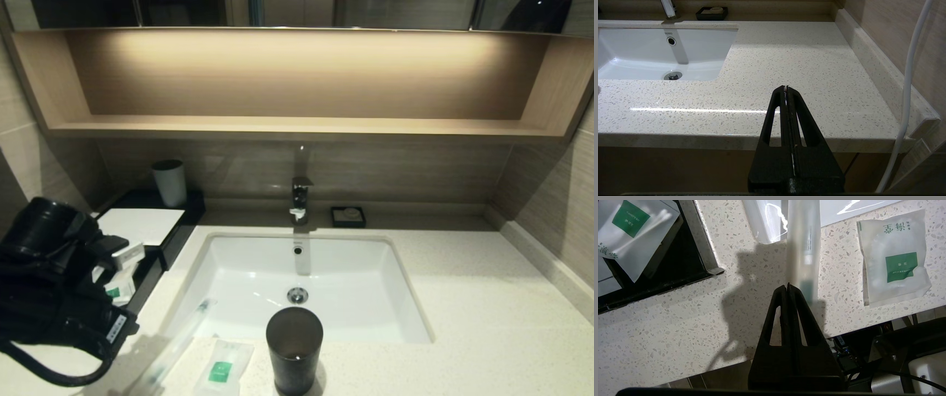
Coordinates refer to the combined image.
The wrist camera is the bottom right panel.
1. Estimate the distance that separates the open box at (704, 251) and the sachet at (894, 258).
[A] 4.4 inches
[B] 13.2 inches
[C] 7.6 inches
C
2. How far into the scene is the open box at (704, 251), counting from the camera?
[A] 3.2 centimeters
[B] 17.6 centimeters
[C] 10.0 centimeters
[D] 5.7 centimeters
B
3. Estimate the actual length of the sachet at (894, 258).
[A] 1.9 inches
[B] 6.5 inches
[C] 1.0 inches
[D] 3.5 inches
D
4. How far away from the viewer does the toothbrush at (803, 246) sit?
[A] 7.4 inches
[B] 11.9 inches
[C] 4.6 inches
A
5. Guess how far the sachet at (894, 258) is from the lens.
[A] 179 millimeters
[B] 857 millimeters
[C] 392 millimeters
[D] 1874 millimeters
A
